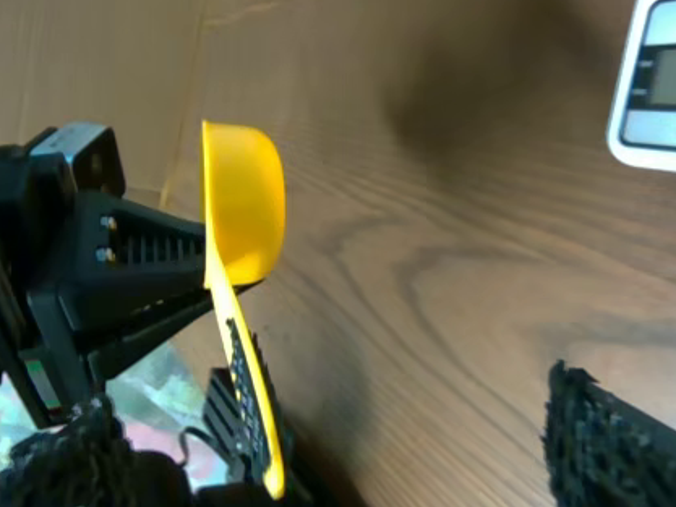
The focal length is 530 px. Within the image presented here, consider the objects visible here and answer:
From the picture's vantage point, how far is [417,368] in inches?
12.53

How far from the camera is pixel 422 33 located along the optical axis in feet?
1.140

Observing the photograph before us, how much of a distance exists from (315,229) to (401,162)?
111 mm

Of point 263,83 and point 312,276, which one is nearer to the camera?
point 312,276

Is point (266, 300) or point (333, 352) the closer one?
point (333, 352)

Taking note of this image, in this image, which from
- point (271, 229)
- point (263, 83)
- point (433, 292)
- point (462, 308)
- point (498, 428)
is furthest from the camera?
point (263, 83)

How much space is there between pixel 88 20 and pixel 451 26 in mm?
603

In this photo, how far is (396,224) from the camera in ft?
1.151

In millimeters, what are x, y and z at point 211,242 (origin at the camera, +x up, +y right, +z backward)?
(4, -43, -176)

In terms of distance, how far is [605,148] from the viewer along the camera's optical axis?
0.769 ft

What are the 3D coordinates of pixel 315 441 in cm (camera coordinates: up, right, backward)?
(-14.3, -1.8, -40.2)

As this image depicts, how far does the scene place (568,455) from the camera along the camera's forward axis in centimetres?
8.3

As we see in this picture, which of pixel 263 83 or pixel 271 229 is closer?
pixel 271 229

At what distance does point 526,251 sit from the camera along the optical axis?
0.863 ft

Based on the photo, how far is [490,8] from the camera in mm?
300

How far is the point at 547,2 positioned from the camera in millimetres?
268

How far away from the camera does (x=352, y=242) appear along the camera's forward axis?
391mm

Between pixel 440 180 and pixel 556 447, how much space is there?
0.245m

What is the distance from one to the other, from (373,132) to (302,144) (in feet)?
0.354

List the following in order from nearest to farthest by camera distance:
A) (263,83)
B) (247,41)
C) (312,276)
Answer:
(312,276) → (263,83) → (247,41)

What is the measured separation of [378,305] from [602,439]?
0.281m

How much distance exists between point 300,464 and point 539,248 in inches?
9.95

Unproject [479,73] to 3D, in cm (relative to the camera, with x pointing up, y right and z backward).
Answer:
(10.3, 8.0, -30.2)
